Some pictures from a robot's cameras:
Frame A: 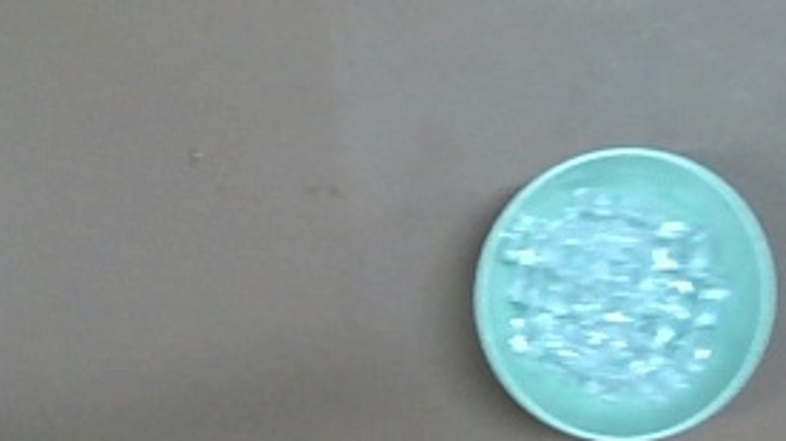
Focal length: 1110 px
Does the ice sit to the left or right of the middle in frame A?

right

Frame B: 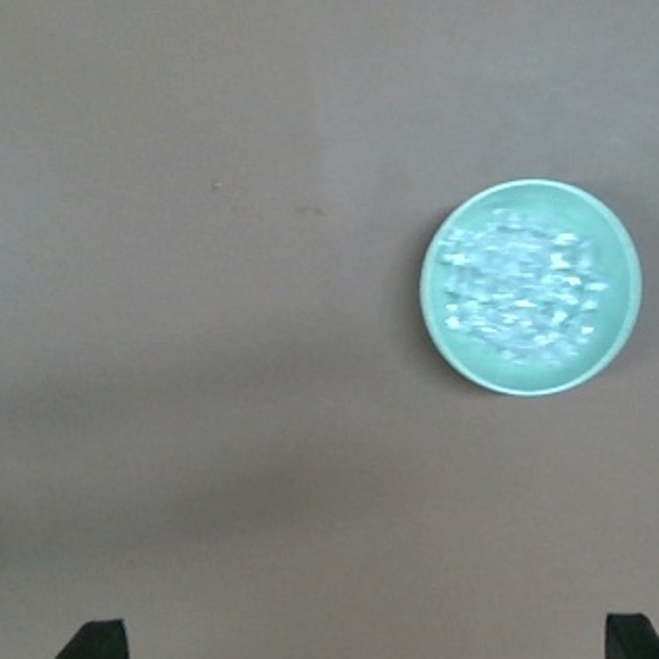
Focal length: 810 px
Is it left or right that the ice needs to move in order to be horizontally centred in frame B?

left

